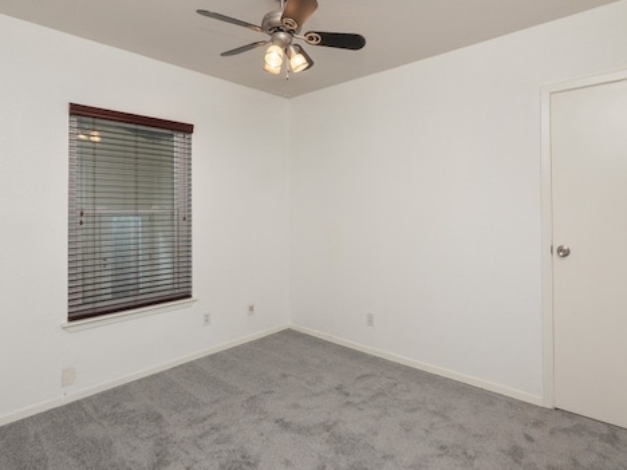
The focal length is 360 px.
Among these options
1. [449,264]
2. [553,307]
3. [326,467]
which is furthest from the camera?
[449,264]

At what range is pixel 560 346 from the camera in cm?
248

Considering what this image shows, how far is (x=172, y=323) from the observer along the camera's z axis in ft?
11.3

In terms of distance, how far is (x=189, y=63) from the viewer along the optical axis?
326 cm

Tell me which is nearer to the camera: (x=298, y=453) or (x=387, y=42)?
(x=298, y=453)

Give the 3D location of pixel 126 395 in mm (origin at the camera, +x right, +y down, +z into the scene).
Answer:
(-1394, 1197, 2943)

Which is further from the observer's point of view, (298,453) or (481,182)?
(481,182)

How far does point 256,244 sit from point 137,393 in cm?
174

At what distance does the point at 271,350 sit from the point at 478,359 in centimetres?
193

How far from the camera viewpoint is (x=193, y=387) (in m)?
3.03

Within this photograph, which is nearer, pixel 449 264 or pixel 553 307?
pixel 553 307

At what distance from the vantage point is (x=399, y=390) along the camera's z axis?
2865 millimetres

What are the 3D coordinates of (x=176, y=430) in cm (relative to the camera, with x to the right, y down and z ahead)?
(-85, 122, 246)

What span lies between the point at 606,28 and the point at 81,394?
4466 mm

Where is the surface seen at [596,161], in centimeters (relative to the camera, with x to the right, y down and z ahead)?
(186, -48, 224)

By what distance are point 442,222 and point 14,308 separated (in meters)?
3.20

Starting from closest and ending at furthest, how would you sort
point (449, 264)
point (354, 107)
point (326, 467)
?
point (326, 467)
point (449, 264)
point (354, 107)

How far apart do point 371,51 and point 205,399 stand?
300 centimetres

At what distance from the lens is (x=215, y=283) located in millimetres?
3754

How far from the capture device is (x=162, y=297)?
3406 millimetres

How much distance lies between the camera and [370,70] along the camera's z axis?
3319 mm

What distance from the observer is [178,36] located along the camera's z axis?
2.73 metres

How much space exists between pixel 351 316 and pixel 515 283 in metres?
1.65
